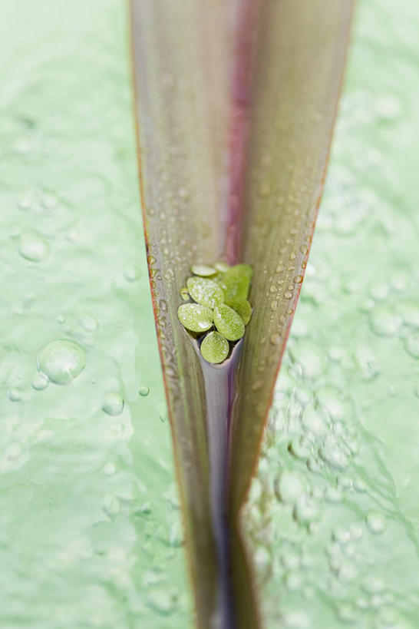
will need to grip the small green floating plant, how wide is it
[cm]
0.9cm
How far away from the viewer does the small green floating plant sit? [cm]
11.3cm
